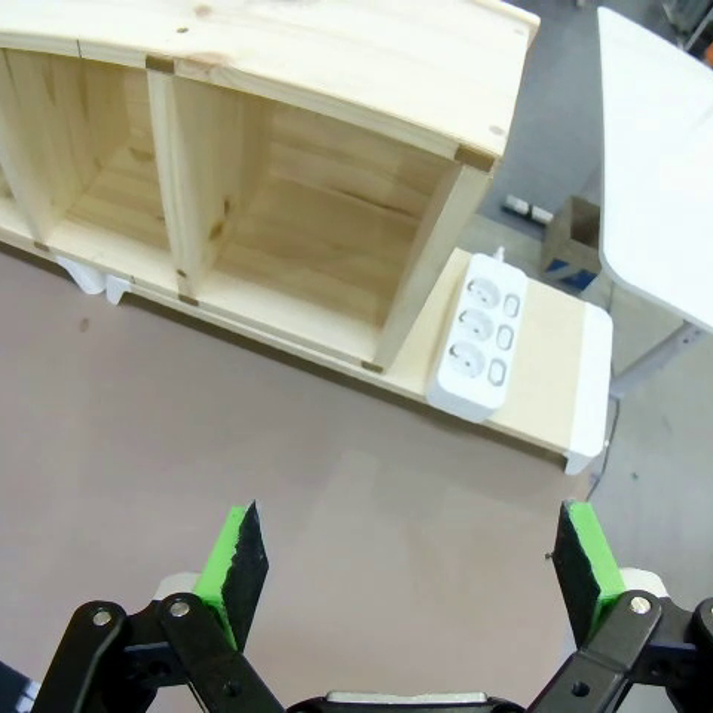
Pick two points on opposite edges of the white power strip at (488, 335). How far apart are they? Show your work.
Real span ≈ 7.0 cm
Endpoints: (450, 323), (515, 344)
Span in pixels = sqrt((515 - 450)^2 + (344 - 323)^2) = 68 px
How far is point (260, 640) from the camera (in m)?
0.432
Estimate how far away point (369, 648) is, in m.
0.454
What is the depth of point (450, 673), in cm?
45.9
